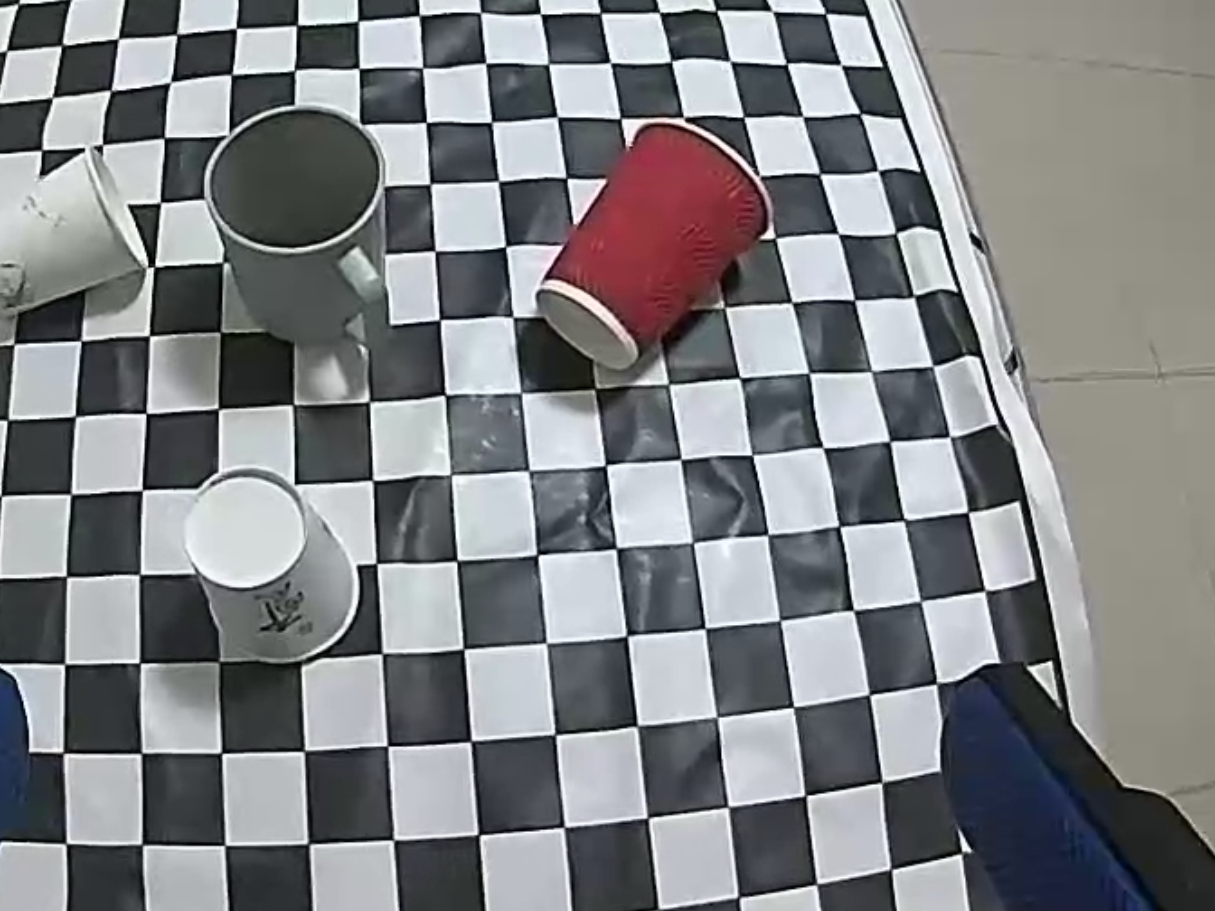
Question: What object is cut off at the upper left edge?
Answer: A white paper cup on its side

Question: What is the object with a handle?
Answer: A grey mug

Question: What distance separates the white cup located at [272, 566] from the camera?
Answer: about 446 millimetres

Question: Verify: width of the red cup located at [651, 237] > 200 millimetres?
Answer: no

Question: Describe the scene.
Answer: Several cups are spread over a black and white checkered tablecloth, some upright or upside down and others lying on their sides. Blue and black gripper parts show at the lower edges, and a tiled floor is visible on the right.

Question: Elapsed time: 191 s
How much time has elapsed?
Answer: 191 seconds have elapsed.

